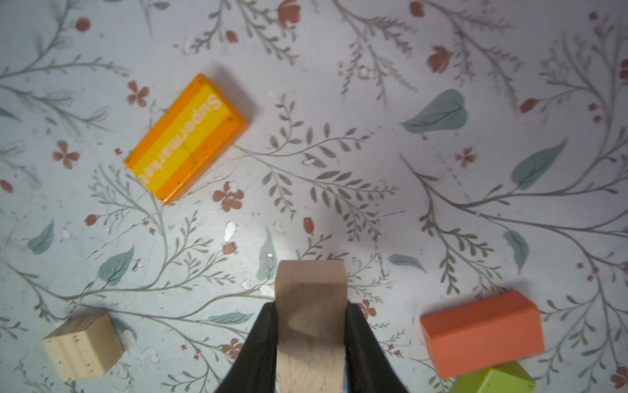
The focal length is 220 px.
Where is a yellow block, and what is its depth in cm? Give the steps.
Position in the image: (201, 124)
Edges: (144, 184), (225, 97)
Apparent size = sqrt((225 - 144)^2 + (184 - 97)^2) = 119 px
Physical size: about 5.9 cm
Depth = focal length * physical size / apparent size = 220 * 5.9 / 119 = 10.9 cm
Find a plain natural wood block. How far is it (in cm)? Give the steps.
Position in the image: (83, 347)
Edges: (71, 320), (96, 376)
Apparent size = sqrt((96 - 71)^2 + (376 - 320)^2) = 61 px
Physical size: about 3.6 cm
Depth = focal length * physical size / apparent size = 220 * 3.6 / 61 = 13.0 cm
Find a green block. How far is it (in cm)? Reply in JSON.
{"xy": [507, 377], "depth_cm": 12.9}
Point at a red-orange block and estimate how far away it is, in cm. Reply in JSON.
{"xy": [480, 334], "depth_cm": 12.3}
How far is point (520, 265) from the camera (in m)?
0.13
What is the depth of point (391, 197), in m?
0.12
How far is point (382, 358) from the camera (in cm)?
6.4
